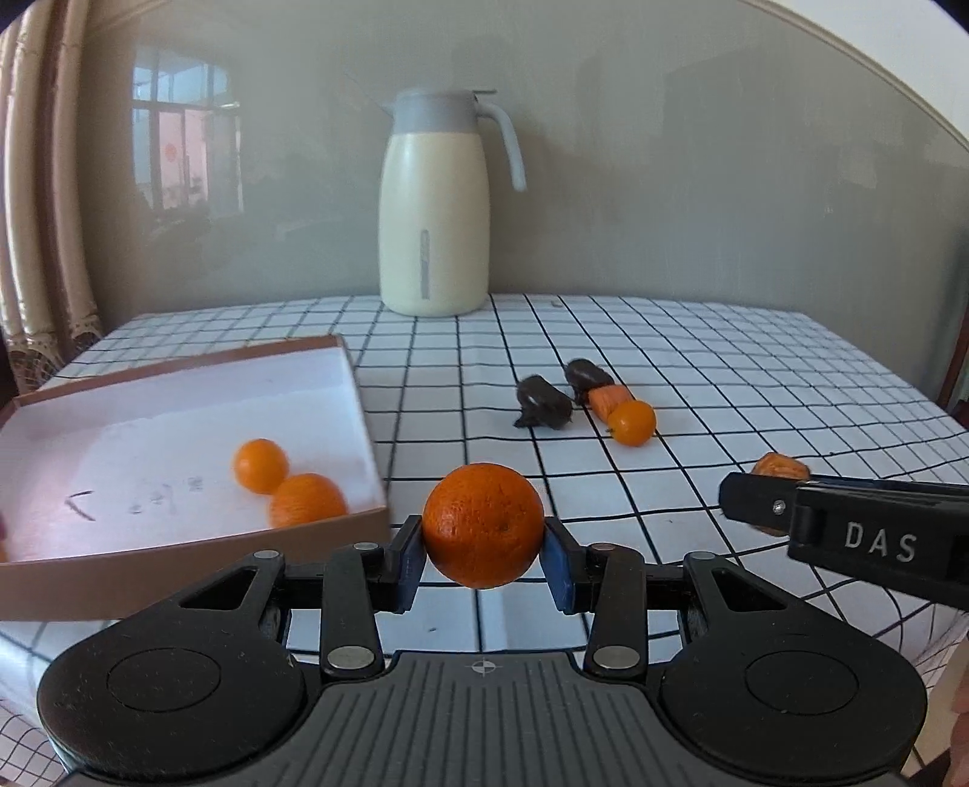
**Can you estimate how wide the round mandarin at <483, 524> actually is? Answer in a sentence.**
The width across the round mandarin at <483, 524> works out to 3.8 centimetres.

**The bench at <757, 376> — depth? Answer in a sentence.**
The image puts the bench at <757, 376> at a depth of 41.4 centimetres.

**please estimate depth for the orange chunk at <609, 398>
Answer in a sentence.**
The orange chunk at <609, 398> appears at a camera distance of 31.5 centimetres.

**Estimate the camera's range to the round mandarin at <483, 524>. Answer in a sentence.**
Seen from the camera, the round mandarin at <483, 524> lies at a depth of 12.9 centimetres.

